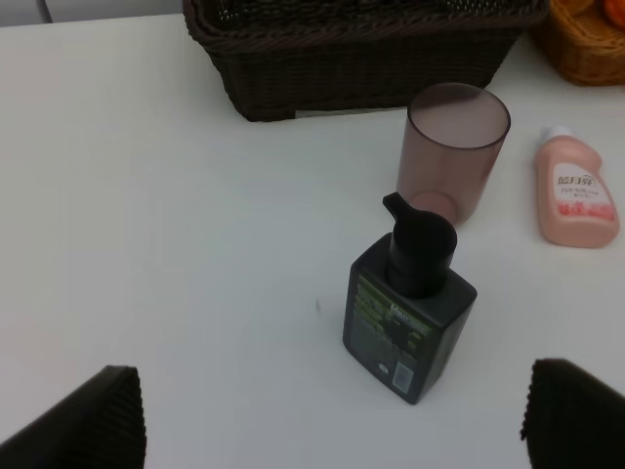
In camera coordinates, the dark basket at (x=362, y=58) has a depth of five hundred ten millimetres.
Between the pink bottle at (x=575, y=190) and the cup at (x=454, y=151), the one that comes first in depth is the cup.
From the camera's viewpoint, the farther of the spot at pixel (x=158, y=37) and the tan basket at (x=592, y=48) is the spot at pixel (x=158, y=37).
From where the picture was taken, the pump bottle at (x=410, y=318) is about three hundred twenty-one millimetres away.
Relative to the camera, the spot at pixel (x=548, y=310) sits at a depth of four hundred fifty millimetres.
